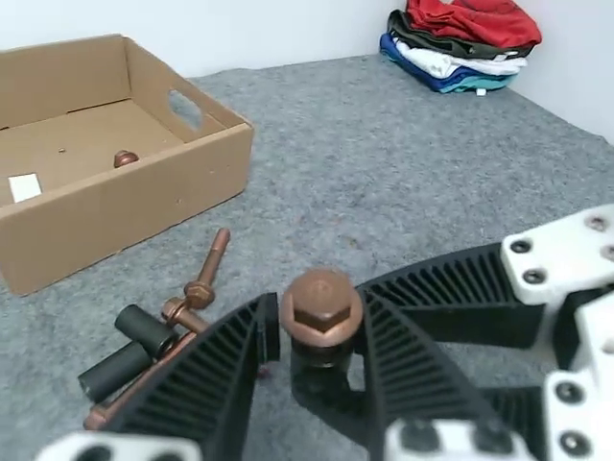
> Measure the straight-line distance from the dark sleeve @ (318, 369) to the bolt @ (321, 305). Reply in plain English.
~24 mm
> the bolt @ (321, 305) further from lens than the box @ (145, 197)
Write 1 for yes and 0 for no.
0
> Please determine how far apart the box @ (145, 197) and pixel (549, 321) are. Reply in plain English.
approx 251 mm
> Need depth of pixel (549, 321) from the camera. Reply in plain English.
I'd say 119 mm.
